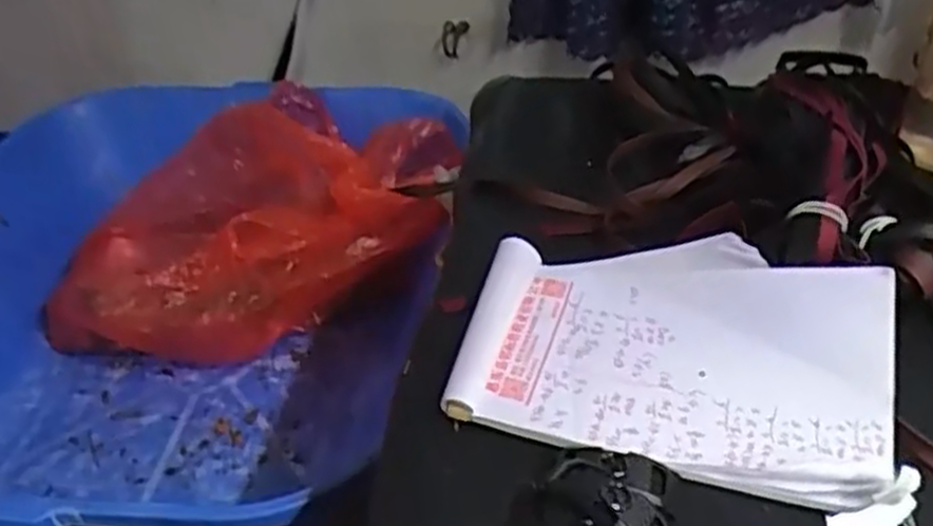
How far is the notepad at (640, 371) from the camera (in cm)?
45.0
